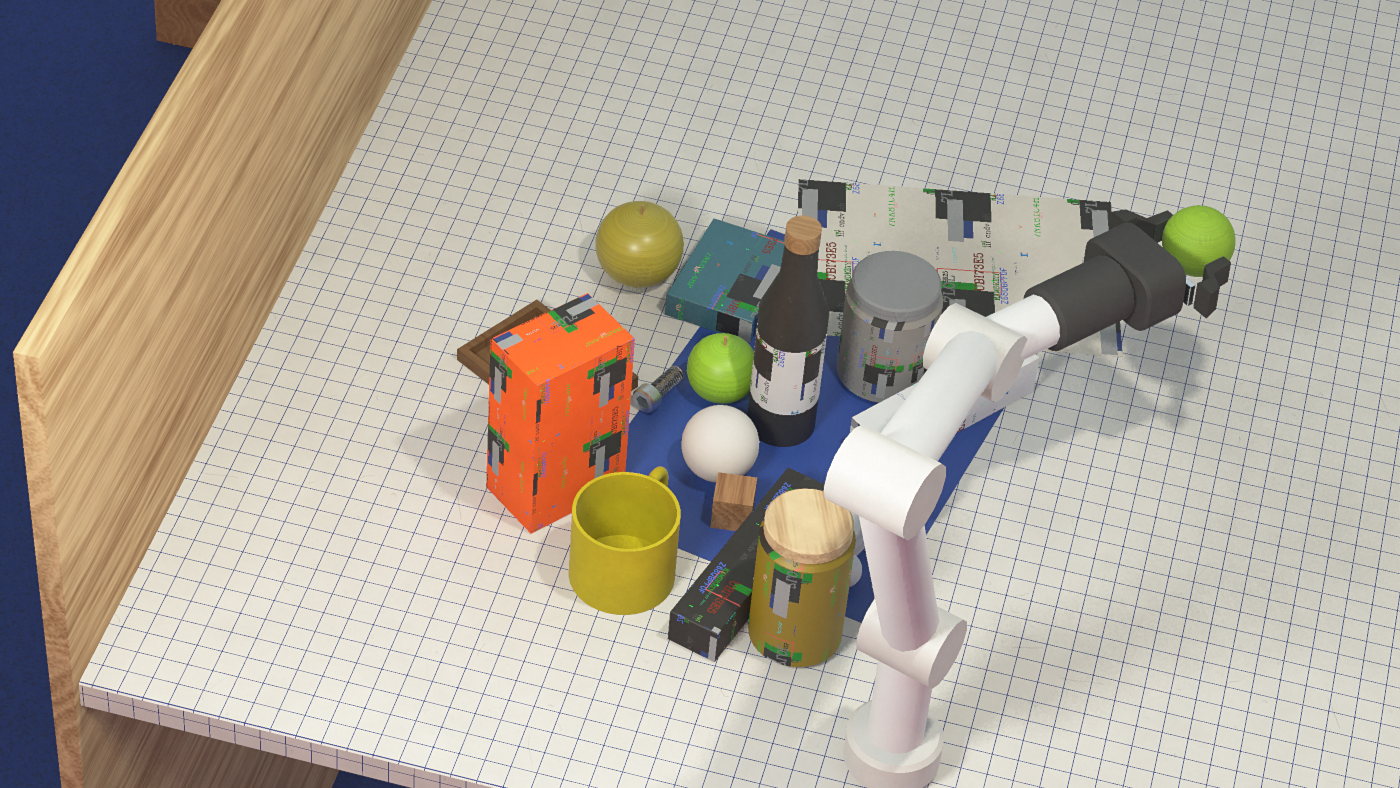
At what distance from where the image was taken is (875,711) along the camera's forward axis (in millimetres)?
2624

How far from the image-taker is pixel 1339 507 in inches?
114.66

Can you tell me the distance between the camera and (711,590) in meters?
2.748

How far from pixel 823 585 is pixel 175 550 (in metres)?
0.548

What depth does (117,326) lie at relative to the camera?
2573 mm

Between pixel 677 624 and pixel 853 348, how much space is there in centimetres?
33.7

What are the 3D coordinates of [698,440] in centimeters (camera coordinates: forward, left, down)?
(284.3, 0.1, 3.9)

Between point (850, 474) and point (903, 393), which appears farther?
point (903, 393)

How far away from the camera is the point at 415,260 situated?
10.029 feet

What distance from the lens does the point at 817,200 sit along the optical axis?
3.150m

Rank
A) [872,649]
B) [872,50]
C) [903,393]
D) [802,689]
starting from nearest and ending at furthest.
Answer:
1. [872,649]
2. [802,689]
3. [903,393]
4. [872,50]

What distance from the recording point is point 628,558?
272.2cm

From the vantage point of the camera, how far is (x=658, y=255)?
300.3 cm

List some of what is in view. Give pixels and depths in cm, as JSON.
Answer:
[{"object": "ball", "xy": [720, 442], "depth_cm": 283.7}, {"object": "bolt", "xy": [656, 390], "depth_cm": 292.6}]

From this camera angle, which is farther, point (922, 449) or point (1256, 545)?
point (1256, 545)

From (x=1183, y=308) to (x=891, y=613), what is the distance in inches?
27.73

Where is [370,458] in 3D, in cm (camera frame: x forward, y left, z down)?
(287.8, 28.3, 5.5)

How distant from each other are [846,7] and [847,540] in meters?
0.865
